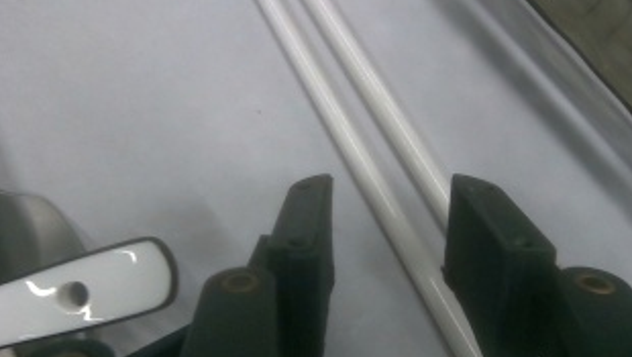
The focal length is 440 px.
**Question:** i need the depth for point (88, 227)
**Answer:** 126mm

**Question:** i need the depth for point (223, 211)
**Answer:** 126mm

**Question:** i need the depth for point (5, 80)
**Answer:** 130mm

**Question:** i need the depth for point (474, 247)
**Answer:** 81mm

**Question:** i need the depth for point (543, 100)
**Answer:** 125mm

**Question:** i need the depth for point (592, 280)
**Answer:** 66mm

